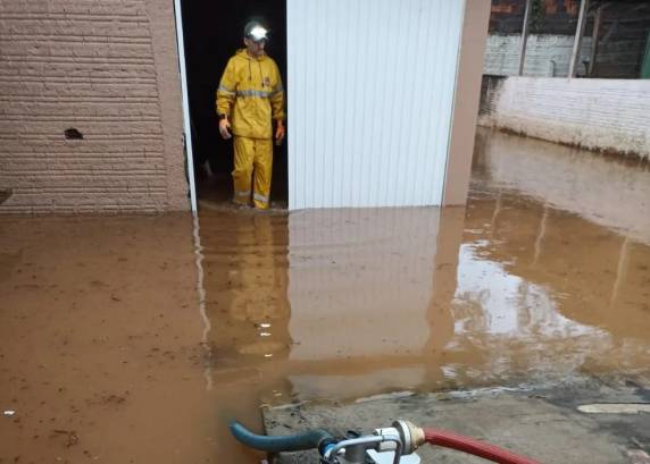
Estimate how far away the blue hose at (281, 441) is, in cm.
173.1
